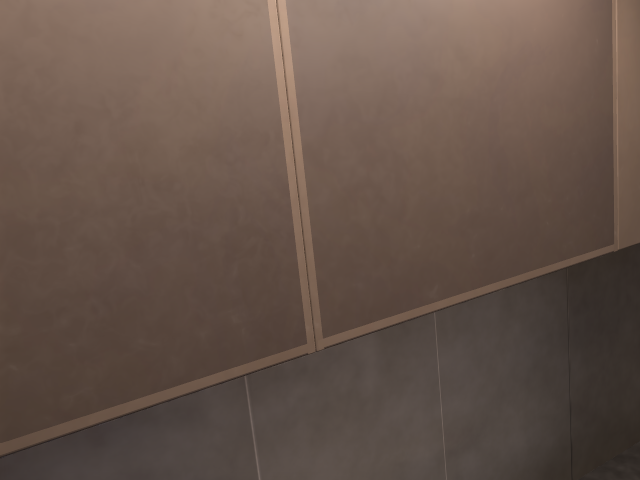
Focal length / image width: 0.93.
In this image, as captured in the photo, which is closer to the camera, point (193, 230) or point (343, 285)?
point (193, 230)

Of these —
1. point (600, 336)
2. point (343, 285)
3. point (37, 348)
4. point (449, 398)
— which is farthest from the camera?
point (600, 336)

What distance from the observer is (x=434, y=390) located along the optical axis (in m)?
1.766

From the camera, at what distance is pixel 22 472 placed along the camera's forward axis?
1.192 m

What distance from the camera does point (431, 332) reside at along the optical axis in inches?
68.21

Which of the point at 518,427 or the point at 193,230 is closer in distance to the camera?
the point at 193,230

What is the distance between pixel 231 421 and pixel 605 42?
1195mm

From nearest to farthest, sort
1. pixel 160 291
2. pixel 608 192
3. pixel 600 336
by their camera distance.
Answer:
pixel 160 291
pixel 608 192
pixel 600 336

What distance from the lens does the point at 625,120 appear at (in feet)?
4.450

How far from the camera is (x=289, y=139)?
0.914 meters

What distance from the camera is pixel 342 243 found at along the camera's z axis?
98.8cm

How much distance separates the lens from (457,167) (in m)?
1.103

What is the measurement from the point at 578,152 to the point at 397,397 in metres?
0.824

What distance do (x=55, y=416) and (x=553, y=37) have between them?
1112 millimetres

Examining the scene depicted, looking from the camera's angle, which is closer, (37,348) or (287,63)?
(37,348)

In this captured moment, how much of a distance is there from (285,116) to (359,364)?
34.93 inches

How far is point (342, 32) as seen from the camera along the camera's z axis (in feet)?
3.091

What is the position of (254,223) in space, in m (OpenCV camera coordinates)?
(-0.098, -0.025, 0.900)

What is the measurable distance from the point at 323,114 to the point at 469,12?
14.28 inches

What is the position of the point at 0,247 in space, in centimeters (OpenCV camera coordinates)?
(-38.6, 0.9, 72.5)

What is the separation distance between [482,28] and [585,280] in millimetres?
1289

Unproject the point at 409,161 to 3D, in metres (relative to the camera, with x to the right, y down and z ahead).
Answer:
(0.156, -0.136, 1.042)

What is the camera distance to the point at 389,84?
1001mm
